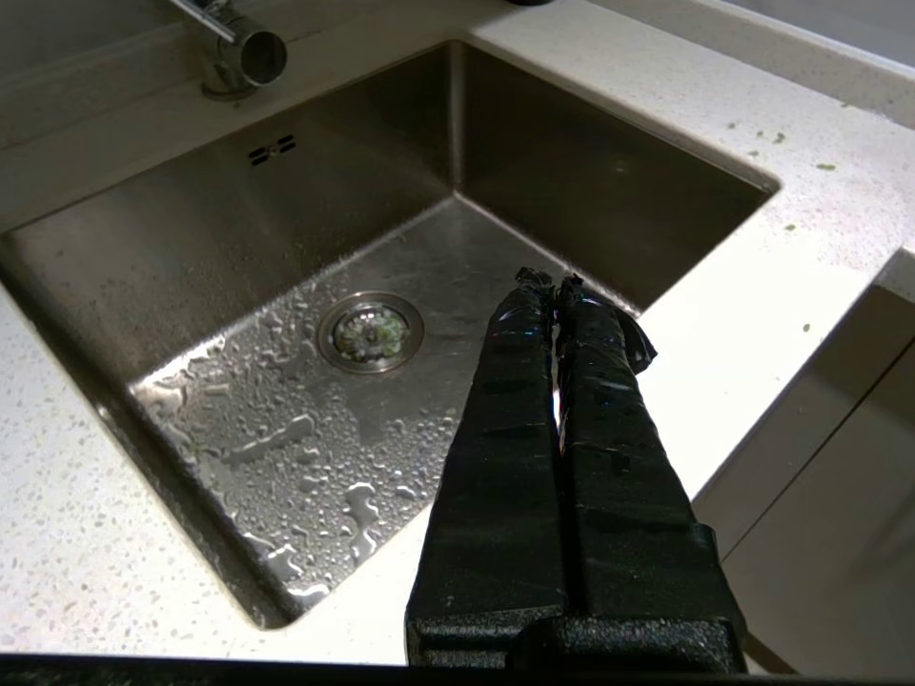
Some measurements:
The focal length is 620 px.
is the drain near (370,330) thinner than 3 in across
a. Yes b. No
b
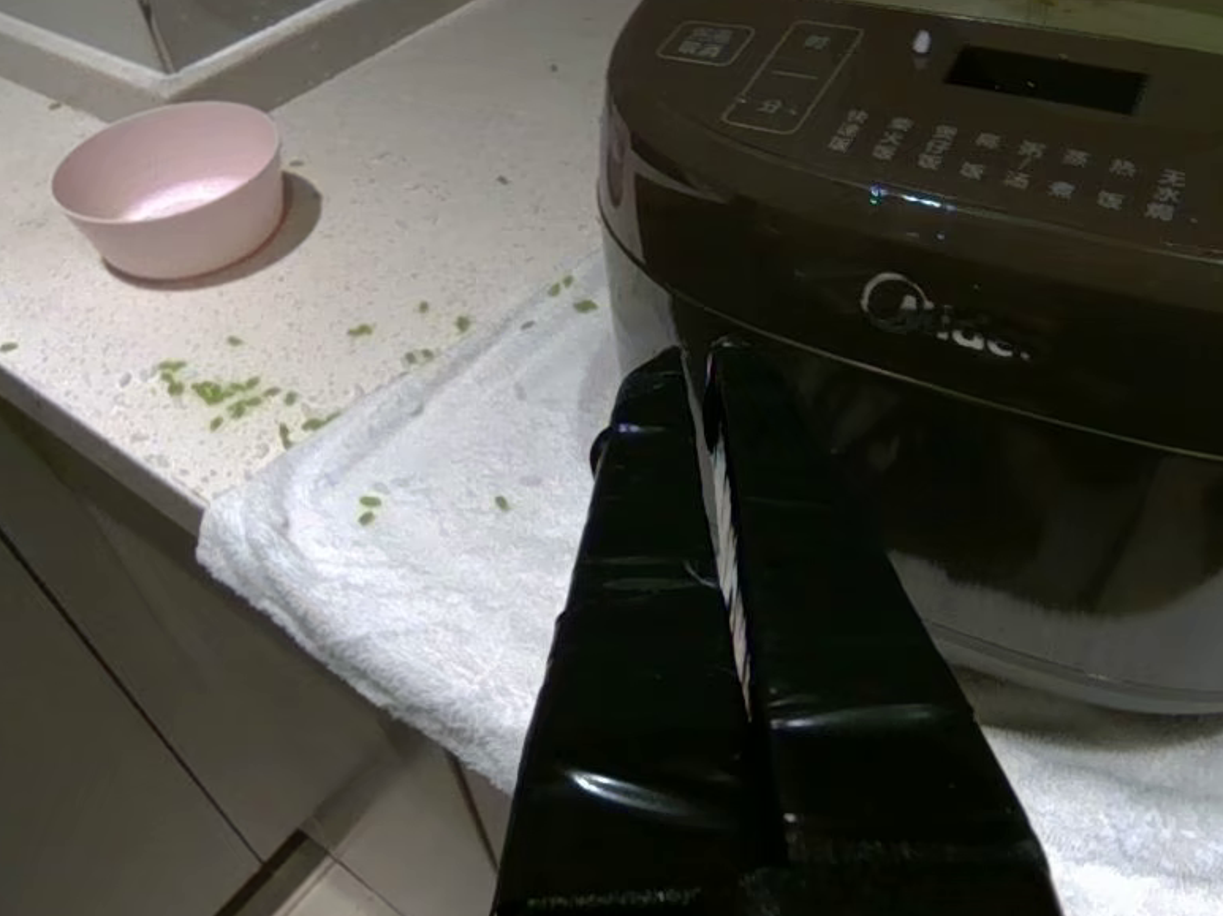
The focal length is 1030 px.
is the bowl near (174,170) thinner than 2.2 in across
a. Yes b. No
b
